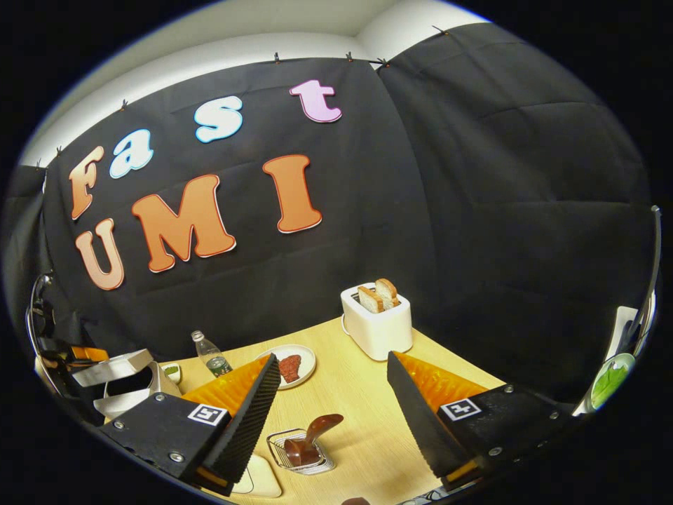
I need to know which of the toaster seen at x=377, y=325 and the plate seen at x=307, y=364 is farther from the camera.
[a] the plate [b] the toaster
Answer: [a]
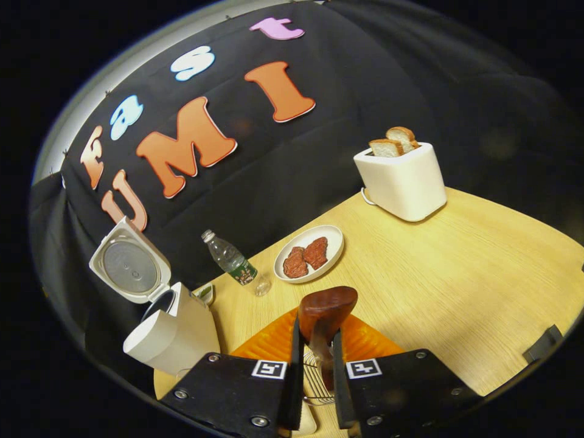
I need to know which of the spot at x=322, y=188 and the wooden spoon seen at x=325, y=313 is farther from the camera.
[a] the wooden spoon seen at x=325, y=313 [b] the spot at x=322, y=188
Answer: [b]
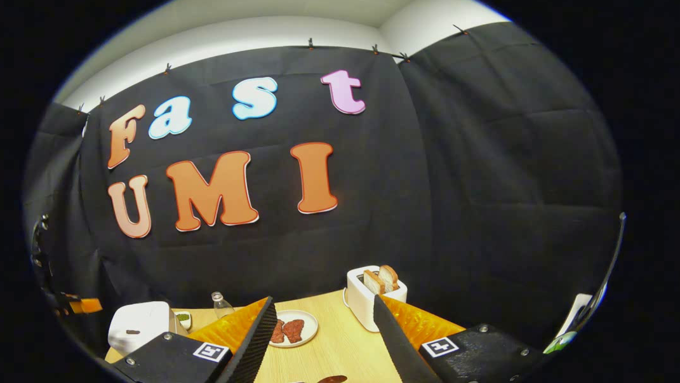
I need to know which of the spot at x=351, y=284 and the spot at x=197, y=238 is farther from the camera.
[a] the spot at x=351, y=284 [b] the spot at x=197, y=238
Answer: [b]
